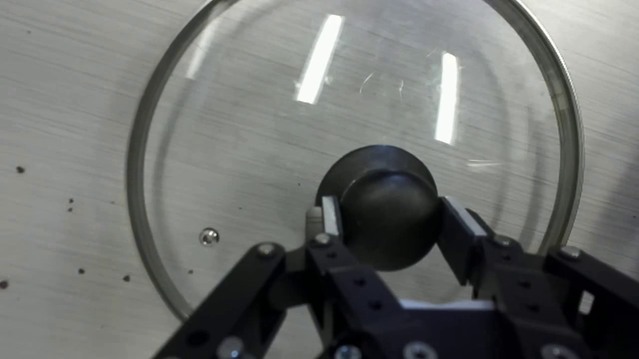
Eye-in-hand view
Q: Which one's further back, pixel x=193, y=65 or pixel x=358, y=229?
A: pixel x=193, y=65
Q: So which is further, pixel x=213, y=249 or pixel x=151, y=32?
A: pixel x=213, y=249
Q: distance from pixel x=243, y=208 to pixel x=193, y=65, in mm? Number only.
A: 92
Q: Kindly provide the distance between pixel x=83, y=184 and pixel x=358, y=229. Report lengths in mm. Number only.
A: 180
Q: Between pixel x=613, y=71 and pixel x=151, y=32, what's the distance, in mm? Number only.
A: 282
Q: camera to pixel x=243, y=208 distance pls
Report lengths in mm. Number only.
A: 237
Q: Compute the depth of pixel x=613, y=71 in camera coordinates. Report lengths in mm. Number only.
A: 231
